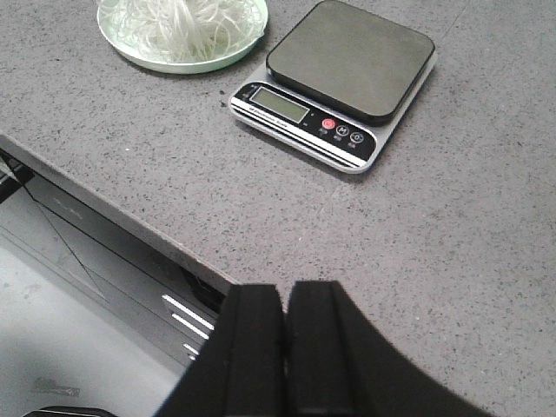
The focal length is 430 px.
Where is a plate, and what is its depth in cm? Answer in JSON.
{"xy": [126, 49], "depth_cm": 43.8}
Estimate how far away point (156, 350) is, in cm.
112.5
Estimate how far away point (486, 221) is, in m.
0.373
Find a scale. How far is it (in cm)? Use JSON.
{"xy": [331, 93], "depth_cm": 39.7}
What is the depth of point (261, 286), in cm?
10.5
